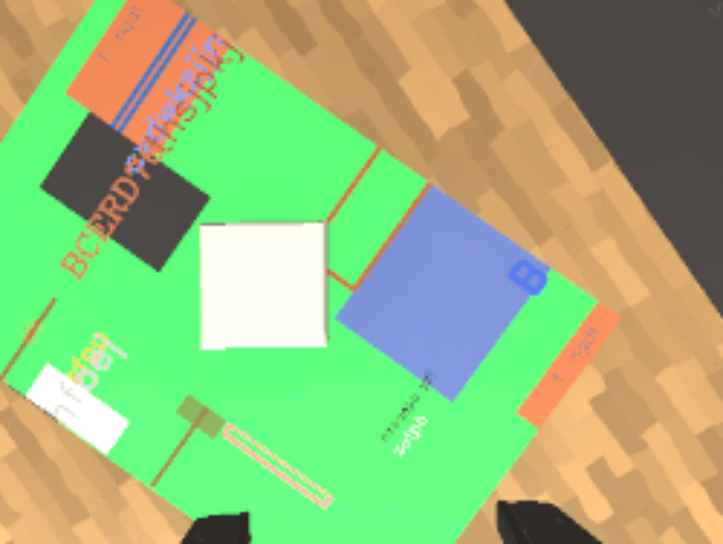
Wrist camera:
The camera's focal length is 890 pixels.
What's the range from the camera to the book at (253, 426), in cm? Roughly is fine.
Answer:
approx. 32 cm
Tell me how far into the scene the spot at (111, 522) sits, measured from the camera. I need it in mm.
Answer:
approx. 340 mm
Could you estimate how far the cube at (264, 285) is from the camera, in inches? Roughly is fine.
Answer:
approx. 11 in
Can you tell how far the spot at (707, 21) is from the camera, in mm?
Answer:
approx. 344 mm
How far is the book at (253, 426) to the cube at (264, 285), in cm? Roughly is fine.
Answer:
approx. 7 cm
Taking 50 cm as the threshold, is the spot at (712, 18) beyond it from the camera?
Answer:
nope
